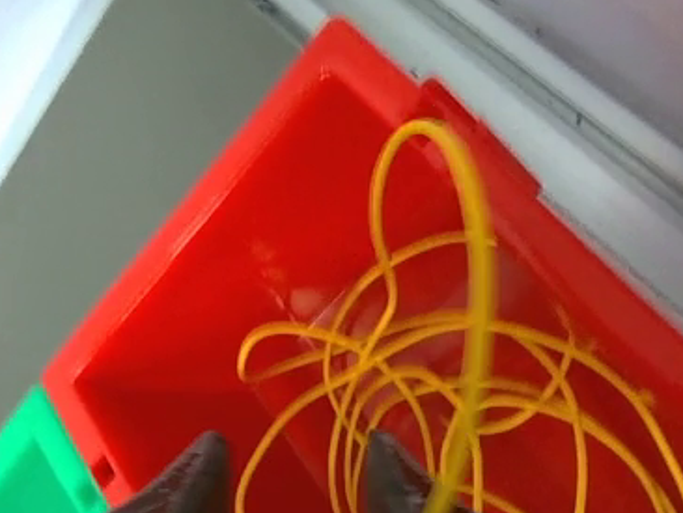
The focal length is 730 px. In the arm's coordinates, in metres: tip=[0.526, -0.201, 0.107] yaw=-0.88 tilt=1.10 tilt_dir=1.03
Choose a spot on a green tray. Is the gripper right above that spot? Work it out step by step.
Green tray: pixel (27, 493)
Where the gripper would land: (430, 447)
Gap right in the image ≈ -0.102 m
Gap up in the image ≈ -0.014 m
Image right, in the arm's axes = (cos(yaw), sin(yaw)) = (cos(-0.88), sin(-0.88)) = (0.637, -0.771)
Image up, in the arm's axes = (-sin(yaw), cos(yaw)) = (0.771, 0.637)
Move = gap right × image right + gap up × image up = -0.102 × (0.637, -0.771) + (-0.014) × (0.771, 0.637) = (-0.076, 0.070) m
New position = tip + move = (0.526, -0.201) + (-0.076, 0.070) = (0.450, -0.131) m
Length of the move = √((-0.076)² + 0.070²) = 0.103 m
Lined up (within 0.02 m)? 0.103 ≥ 0.02, so no
